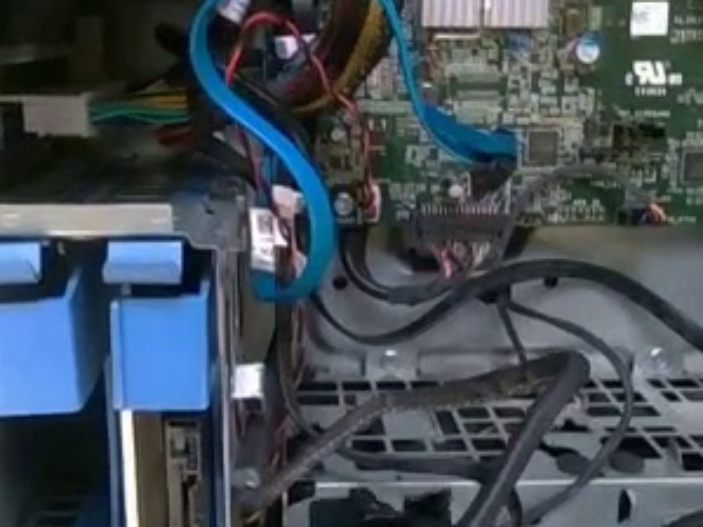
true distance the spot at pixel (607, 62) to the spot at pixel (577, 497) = 0.152 meters
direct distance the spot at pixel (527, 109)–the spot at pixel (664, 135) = 0.051 meters
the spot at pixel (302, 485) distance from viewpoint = 0.280 meters
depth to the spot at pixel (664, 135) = 0.341 meters
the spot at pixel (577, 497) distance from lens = 0.286 meters
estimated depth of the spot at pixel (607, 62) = 0.335 meters
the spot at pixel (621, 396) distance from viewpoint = 0.347 meters
